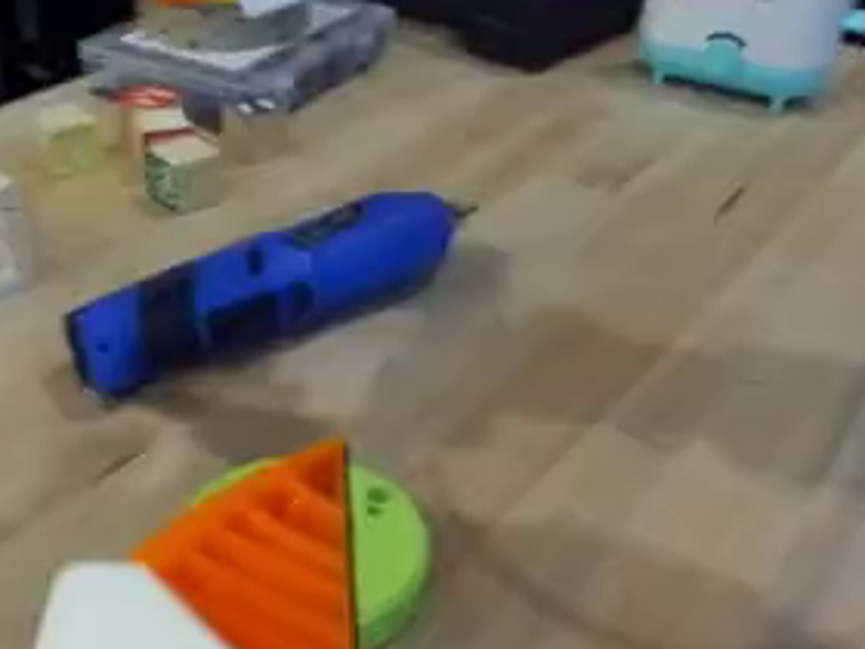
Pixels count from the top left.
Question: Tell me how wide the blue screwdriver is.
Answer: 47mm

Question: What distance separates the blue screwdriver from the camera?
Answer: 497mm

